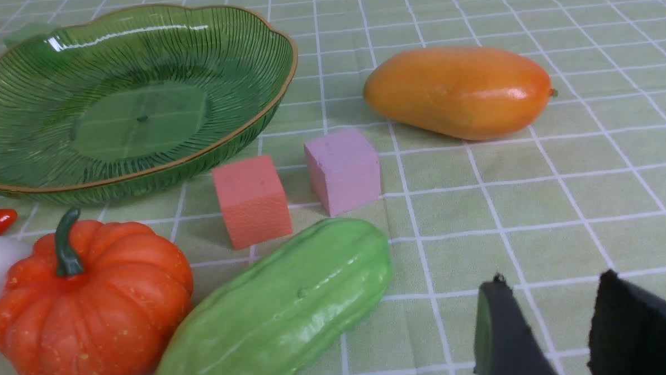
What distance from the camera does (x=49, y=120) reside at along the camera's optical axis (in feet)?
1.348

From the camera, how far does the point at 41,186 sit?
34.8 centimetres

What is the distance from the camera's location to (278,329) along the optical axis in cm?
20.7

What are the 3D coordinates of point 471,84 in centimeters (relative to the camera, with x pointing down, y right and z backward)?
(-6.4, 8.6, -31.3)

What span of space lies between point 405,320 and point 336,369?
0.042 meters

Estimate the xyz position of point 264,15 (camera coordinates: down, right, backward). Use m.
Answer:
(-0.177, -0.070, -0.531)

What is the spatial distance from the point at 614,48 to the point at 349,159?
281 millimetres

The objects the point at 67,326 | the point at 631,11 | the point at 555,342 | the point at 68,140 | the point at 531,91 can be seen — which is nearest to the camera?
the point at 67,326

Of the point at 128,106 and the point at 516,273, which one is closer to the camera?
the point at 516,273

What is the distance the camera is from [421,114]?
0.338m

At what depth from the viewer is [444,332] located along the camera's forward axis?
0.245m

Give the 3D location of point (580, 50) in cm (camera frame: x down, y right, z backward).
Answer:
(-11.7, 21.0, -42.7)

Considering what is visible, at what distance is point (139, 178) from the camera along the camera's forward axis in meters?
0.297

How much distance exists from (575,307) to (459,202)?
0.089 metres

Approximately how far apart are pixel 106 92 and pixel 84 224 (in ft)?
0.737

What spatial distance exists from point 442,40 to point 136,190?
0.298 meters

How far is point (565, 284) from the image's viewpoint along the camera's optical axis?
25.9 centimetres

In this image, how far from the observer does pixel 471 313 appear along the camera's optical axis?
0.825ft

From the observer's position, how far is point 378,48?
1.507ft

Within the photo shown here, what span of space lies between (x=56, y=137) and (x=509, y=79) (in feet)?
1.082

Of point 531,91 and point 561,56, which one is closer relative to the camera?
point 531,91

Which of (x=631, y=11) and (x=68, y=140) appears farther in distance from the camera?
(x=631, y=11)

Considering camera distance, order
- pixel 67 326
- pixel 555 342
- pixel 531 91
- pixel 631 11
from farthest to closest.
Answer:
1. pixel 631 11
2. pixel 531 91
3. pixel 555 342
4. pixel 67 326
